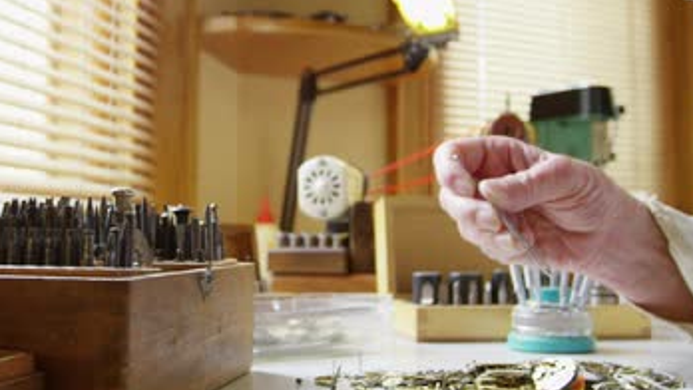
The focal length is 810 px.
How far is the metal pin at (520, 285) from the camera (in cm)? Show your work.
Edges: (515, 264), (524, 302)
Real size ≈ 4.1 cm
Size in the image = √((524 - 515)² + (302 - 264)²) = 39 px
Distance from the camera = focal length × real size / size in the image = 810 × 4.1 / 39 = 85.2 cm
